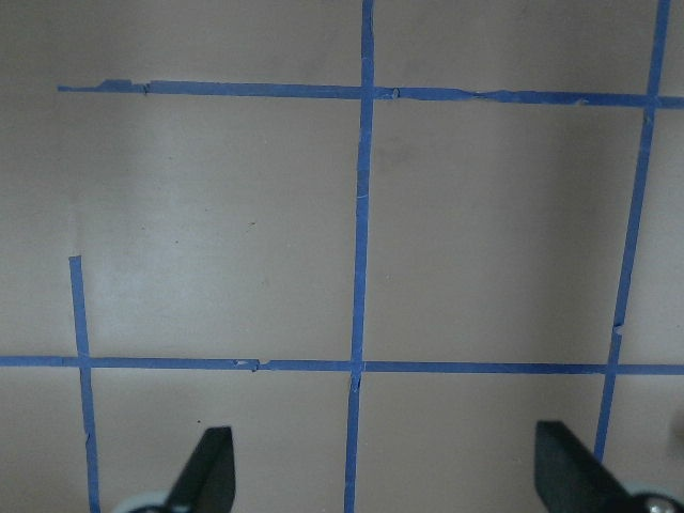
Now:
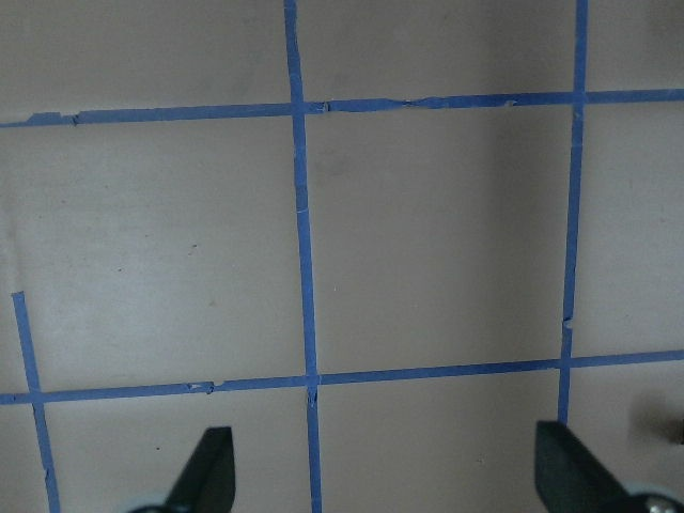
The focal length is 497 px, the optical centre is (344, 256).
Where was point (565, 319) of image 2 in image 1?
[616, 324]
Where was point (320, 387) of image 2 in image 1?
[363, 373]
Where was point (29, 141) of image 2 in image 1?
[98, 107]
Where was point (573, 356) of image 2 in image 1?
[620, 363]
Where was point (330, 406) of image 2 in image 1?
[372, 393]
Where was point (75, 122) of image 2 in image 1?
[145, 91]
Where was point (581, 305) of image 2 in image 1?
[634, 311]
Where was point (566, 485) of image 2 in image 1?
on the gripper
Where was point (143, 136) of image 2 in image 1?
[211, 110]
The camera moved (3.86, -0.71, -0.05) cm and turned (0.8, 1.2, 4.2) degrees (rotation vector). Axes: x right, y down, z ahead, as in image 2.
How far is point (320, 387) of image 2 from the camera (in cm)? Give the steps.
In image 1: (363, 373)
Lens distortion: small
With the camera's turn undone = (363, 373) rotated by (-0.8, -1.2, -4.2) degrees = (361, 379)
Shift in x = 361 - 320 = 41 px
Pixels from centre = 361 - 344 = 17 px
Depth = (focal length * move right - pixels from centre * move ahead) / shift = (497 * 3.86 - 17 * (-0.05)) / 41 = (1918.42 - (-0.85)) / 41 = 1919.27 / 41 = 46.8 cm
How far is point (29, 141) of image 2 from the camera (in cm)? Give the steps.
In image 1: (98, 107)
Lens distortion: small
With the camera's turn undone = (98, 107) rotated by (-0.8, -1.2, -4.2) degrees = (76, 132)
Shift in x = 76 - 29 = 47 px
Pixels from centre = 76 - 344 = -268 px
Depth = (focal length * move right - pixels from centre * move ahead) / shift = (497 * 3.86 - (-268) * (-0.05)) / 47 = (1918.42 - 13.4) / 47 = 1905.02 / 47 = 40.5 cm
